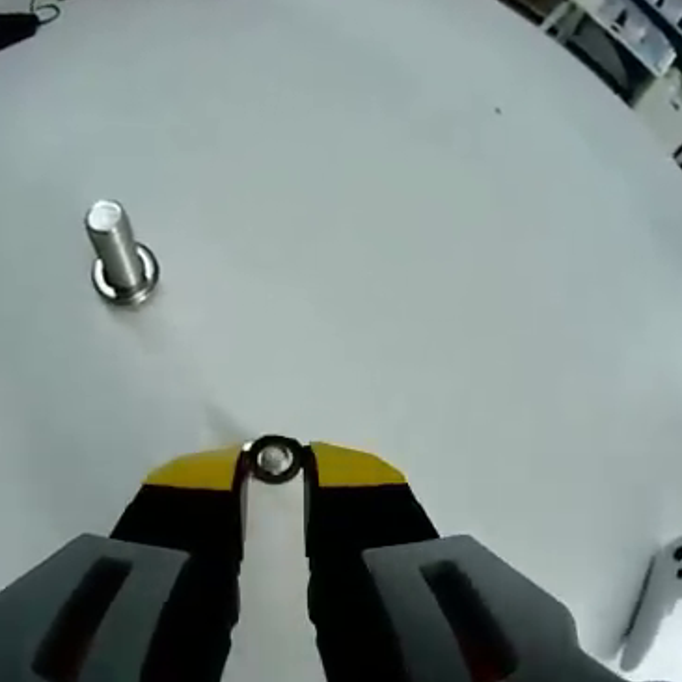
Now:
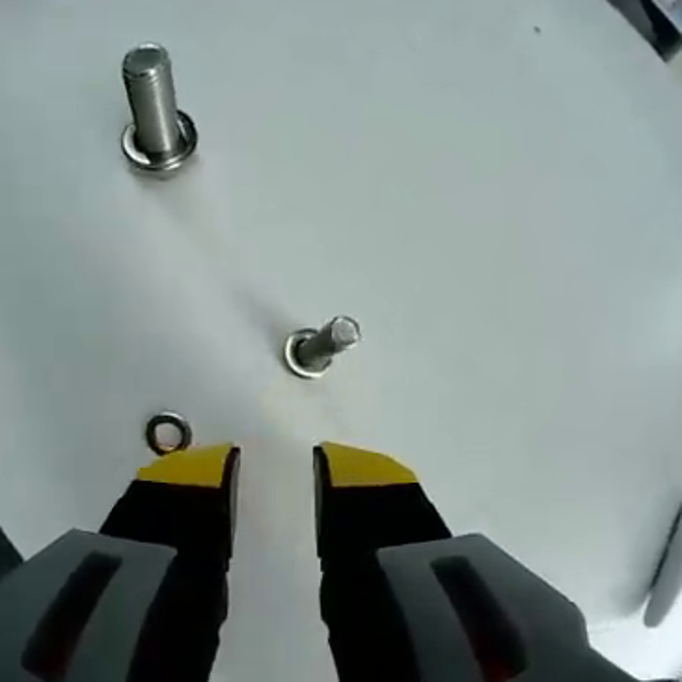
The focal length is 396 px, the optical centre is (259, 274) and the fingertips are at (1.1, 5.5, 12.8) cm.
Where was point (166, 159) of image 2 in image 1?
[133, 293]
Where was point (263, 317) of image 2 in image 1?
[231, 430]
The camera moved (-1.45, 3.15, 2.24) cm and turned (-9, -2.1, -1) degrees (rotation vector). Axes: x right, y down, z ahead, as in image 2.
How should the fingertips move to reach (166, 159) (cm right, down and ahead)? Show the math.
Match in image 1: (133, 293)
Lens distortion: too large to triangulate
Estimated depth ≈ 17.6 cm
Right of the camera ≈ -4.4 cm
Down from the camera ≈ -5.4 cm
Offset = (right, down, depth) − fingertips = (-4.4, -5.4, 17.6) − (1.1, 5.5, 12.8) = (-5.5, -10.9, 4.8) cm
Would the fingertips close on that exact spot? no
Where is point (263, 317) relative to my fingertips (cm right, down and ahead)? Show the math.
Match in image 1: (231, 430)
Lens distortion: too large to triangulate
Estimated depth ≈ 17.1 cm
Right of the camera = (x − centre x) × depth ÷ focal length = (263 − 259) × 17.1 ÷ 396 = 0.2 cm
Down from the camera = (y − centre y) × depth ÷ focal length = (317 − 274) × 17.1 ÷ 396 = 1.9 cm
Offset = (right, down, depth) − fingertips = (0.2, 1.9, 17.1) − (1.1, 5.5, 12.8) = (-0.9, -3.6, 4.3) cm
Would the fingertips close on that exact spot? no
